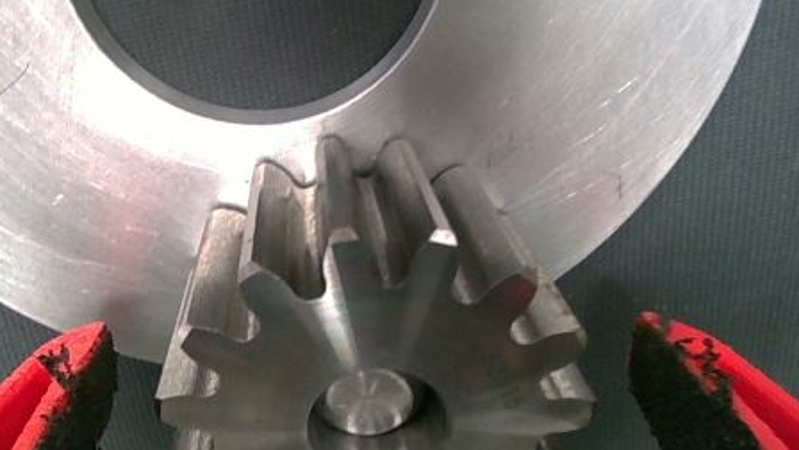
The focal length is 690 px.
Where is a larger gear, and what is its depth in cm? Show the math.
Position in the image: (373, 381)
Edge pixels: (184, 303), (578, 426)
Size in pixels = sqrt((578 - 184)**2 + (426 - 303)**2) = 413 px
True size ~ 4.8 cm
Distance = focal length * true size / size in pixels = 690 * 4.8 / 413 = 8.0 cm
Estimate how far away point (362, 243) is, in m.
0.074
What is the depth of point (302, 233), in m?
0.088
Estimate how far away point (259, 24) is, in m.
0.097
